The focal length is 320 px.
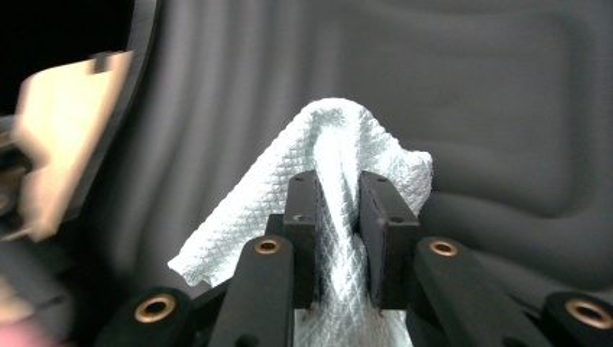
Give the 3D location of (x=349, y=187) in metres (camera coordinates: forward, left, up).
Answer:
(0.104, -0.014, -0.005)

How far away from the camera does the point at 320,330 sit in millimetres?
82

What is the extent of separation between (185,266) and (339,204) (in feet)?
0.26

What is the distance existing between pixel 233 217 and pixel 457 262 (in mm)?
83

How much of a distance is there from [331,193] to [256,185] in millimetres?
35

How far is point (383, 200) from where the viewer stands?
3.31 inches

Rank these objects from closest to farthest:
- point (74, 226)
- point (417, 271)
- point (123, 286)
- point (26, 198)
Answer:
1. point (417, 271)
2. point (26, 198)
3. point (123, 286)
4. point (74, 226)

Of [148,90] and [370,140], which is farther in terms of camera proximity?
[148,90]

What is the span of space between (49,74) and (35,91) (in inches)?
1.33

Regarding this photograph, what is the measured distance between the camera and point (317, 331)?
82 millimetres

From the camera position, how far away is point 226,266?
0.13 meters

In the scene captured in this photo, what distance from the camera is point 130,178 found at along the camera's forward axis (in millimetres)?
296

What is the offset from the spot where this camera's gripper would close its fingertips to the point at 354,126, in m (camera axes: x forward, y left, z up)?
(0.004, -0.009, 0.024)

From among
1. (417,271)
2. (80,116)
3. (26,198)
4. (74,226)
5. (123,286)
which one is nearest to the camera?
(417,271)

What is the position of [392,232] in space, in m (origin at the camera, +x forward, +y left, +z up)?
(0.074, -0.020, -0.014)

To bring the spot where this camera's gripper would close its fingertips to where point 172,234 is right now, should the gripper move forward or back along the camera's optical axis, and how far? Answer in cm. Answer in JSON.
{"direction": "forward", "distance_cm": 14.8}

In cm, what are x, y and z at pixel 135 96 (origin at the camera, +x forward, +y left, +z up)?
(36.8, 20.1, 9.1)

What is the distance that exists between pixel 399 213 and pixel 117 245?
256 millimetres

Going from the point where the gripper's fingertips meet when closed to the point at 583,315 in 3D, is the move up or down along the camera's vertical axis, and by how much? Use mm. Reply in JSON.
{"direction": "down", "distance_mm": 19}

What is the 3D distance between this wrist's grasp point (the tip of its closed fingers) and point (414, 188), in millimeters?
41

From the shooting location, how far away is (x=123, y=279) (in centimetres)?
23.9

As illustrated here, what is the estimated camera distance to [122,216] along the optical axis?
10.70 inches

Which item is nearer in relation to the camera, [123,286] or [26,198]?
[26,198]

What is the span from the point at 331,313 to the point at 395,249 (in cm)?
2.4

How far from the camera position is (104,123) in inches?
13.43

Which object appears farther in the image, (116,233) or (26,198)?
(116,233)

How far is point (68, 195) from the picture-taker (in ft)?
0.94
